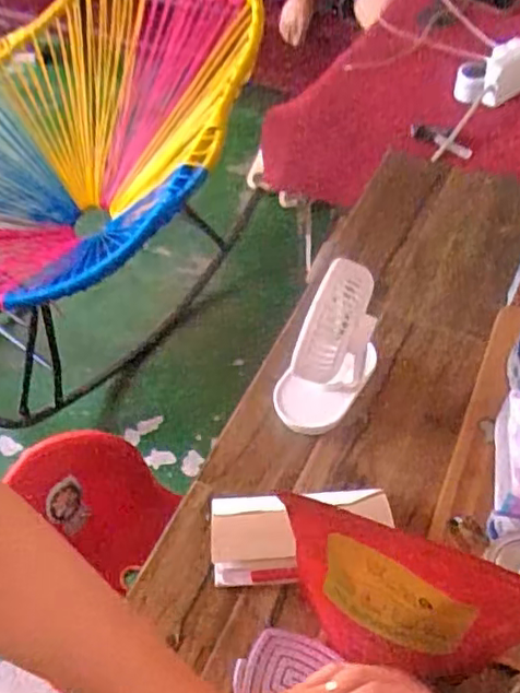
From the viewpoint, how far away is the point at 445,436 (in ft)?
2.368

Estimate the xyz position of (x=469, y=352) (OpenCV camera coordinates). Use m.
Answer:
(0.246, 0.011, 0.804)

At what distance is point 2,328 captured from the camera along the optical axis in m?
1.649

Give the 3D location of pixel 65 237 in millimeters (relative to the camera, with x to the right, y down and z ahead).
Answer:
(-470, -251, 1681)

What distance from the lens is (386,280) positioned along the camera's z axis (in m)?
0.863

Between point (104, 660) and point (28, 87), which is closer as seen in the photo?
point (104, 660)

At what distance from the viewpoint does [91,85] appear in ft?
6.272

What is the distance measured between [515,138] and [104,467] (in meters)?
0.945

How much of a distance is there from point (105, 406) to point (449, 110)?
103.8cm

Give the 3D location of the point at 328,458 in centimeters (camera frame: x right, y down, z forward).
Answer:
(7.4, 12.4, 72.2)

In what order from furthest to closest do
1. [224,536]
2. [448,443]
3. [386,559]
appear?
[448,443] → [224,536] → [386,559]

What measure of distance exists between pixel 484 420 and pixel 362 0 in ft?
5.550

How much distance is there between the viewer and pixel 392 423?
2.446 ft

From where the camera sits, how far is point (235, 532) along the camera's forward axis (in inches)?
24.41

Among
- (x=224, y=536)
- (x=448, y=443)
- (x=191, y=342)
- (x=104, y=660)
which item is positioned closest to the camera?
(x=104, y=660)

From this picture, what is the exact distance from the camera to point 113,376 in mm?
1768

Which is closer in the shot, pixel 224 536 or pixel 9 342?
pixel 224 536

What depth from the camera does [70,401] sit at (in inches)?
64.44

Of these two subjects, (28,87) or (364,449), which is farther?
(28,87)

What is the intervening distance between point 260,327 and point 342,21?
3.310ft

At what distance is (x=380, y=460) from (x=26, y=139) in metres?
1.336

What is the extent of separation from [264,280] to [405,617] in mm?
1515

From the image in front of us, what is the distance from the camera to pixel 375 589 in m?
0.449
